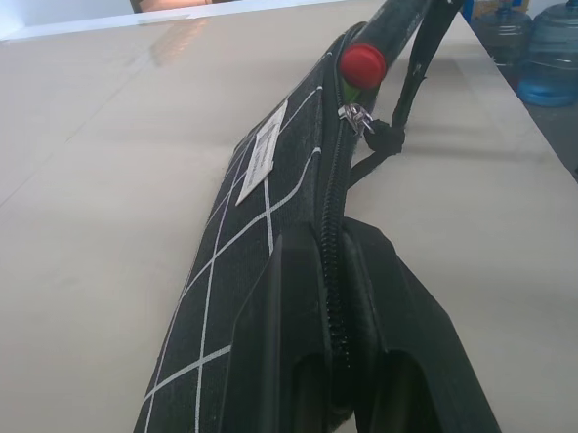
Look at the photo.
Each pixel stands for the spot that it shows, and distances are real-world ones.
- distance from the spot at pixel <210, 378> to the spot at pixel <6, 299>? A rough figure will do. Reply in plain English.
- Estimated: 17 cm.
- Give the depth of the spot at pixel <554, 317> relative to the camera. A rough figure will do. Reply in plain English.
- 16 cm or so.
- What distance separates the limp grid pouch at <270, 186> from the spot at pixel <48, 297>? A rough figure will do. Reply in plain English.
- Close to 16 cm.
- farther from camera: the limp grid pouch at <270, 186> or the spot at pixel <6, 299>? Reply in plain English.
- The spot at pixel <6, 299>, I'd say.
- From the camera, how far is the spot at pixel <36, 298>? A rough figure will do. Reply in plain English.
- 22 cm or so.
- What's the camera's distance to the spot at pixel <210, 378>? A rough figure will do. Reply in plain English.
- Somewhere near 12 cm.
